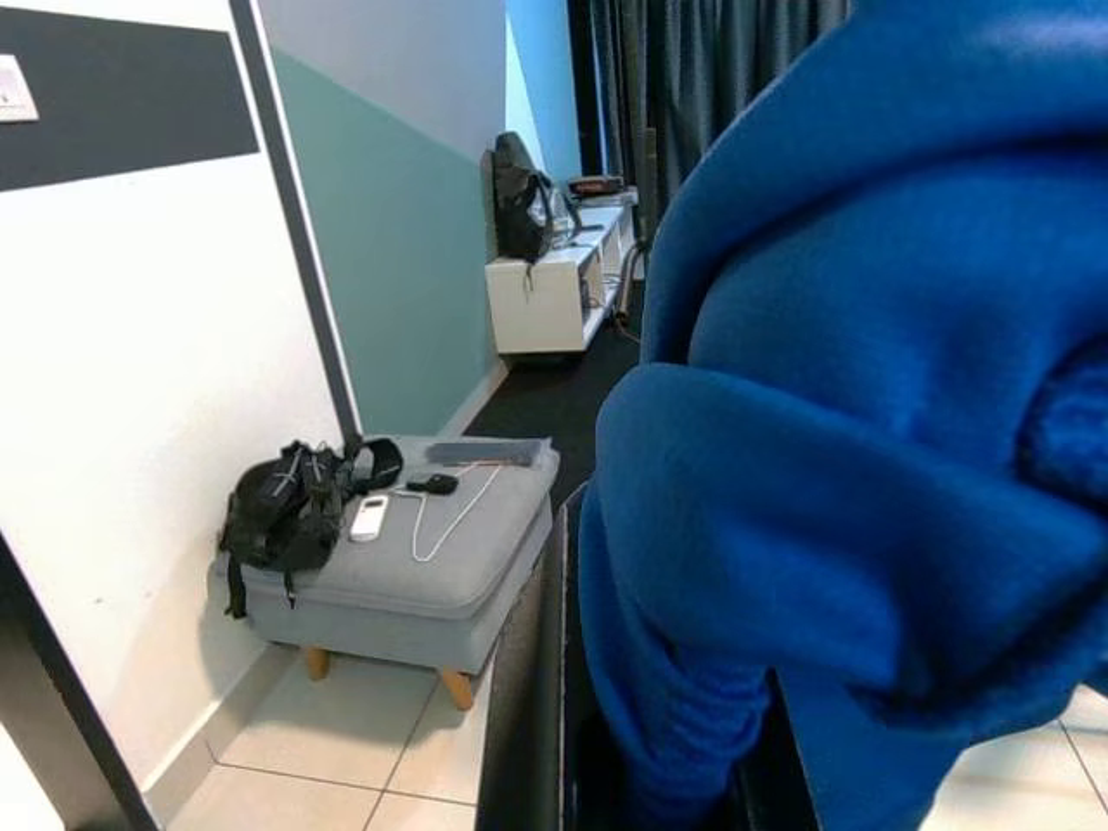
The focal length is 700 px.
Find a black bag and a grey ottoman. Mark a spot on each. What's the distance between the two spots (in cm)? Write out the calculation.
Black bag: pixel (283, 527), depth ≈ 105.3 cm
Grey ottoman: pixel (374, 605), depth ≈ 106.2 cm
Offset in the image plane ≈ 18.1 cm
Depth offset = 106.2 − 105.3 = 0.9 cm
Distance = √(offset in the image plane² + depth offset²) = √(18.1² + 0.9²) = 18.1 cm
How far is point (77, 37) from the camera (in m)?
0.918
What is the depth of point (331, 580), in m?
1.069
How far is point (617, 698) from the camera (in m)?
0.065
